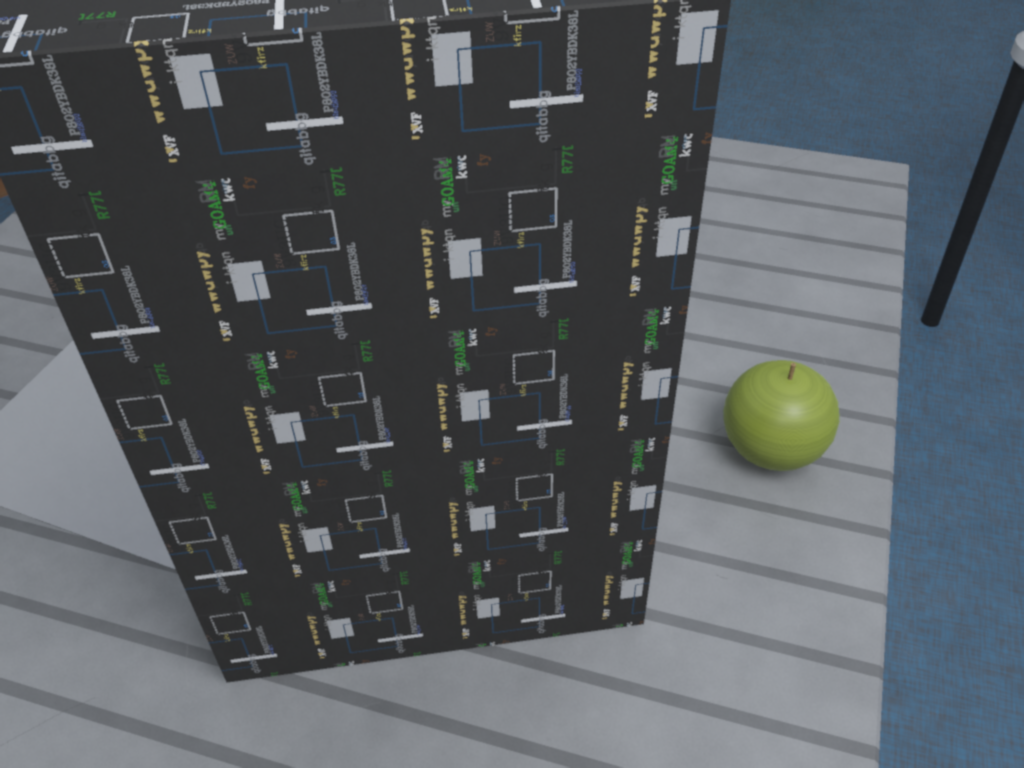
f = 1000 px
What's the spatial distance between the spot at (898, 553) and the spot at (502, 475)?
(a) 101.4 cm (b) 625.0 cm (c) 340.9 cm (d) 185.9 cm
(a)

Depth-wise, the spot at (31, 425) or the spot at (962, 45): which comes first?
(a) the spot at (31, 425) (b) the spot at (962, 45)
(a)

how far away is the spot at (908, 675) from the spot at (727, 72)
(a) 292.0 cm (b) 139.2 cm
(b)

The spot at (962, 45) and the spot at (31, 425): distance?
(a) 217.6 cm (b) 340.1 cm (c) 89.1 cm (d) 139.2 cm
(a)

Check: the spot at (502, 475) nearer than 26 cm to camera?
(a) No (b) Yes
(a)

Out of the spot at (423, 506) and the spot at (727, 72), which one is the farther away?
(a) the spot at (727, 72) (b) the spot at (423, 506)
(a)

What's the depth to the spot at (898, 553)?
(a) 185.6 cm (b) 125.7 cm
(b)

